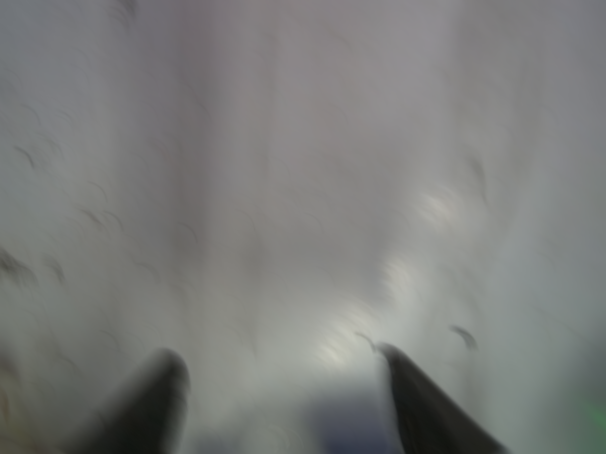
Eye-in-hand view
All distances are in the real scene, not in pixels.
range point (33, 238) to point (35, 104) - 71 millimeters
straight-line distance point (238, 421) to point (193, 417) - 29 millimeters
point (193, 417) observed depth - 156 millimeters
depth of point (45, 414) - 166 millimeters
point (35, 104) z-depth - 117 millimeters
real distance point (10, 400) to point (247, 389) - 178 millimeters
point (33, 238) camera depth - 135 millimeters
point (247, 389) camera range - 148 millimeters
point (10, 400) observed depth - 166 millimeters
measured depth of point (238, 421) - 153 millimeters
